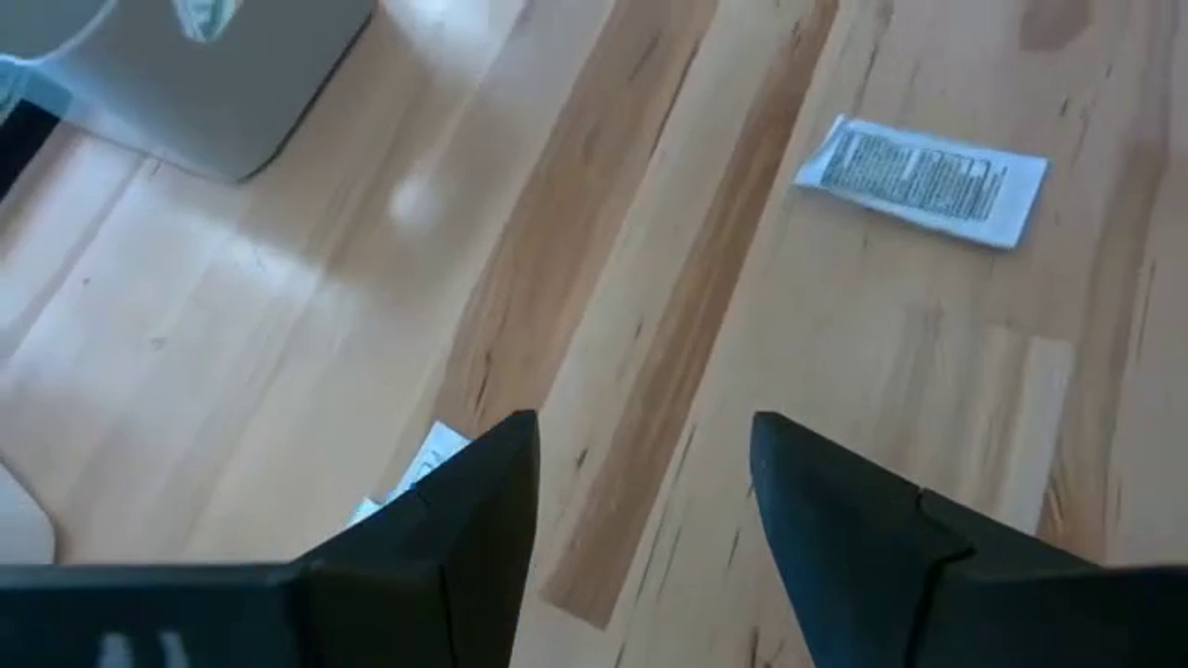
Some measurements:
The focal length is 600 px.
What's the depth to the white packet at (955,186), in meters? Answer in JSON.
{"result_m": 0.176}

